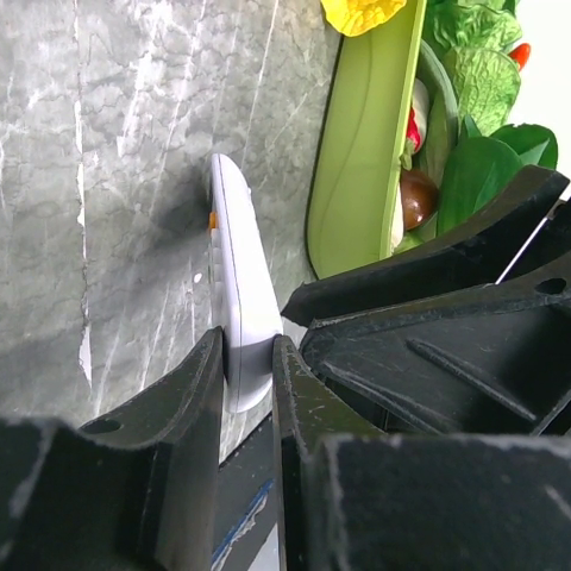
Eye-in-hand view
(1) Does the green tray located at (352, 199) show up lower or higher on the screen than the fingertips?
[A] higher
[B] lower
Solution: A
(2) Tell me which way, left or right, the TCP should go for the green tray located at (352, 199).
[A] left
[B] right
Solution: B
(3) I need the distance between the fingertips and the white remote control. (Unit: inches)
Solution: 0.6 inches
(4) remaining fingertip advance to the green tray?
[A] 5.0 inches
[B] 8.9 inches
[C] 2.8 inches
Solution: B
